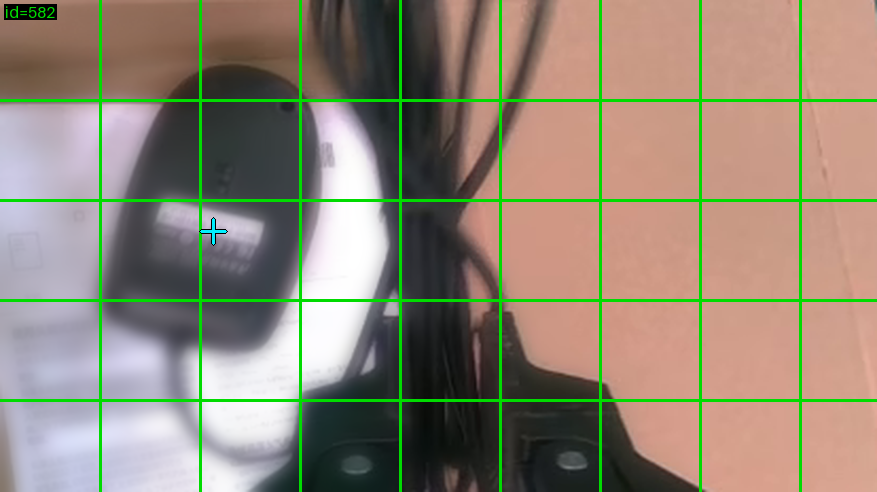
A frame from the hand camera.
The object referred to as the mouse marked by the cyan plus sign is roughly 9cm long.
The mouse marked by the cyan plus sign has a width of 6cm.
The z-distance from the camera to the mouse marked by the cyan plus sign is 29cm.
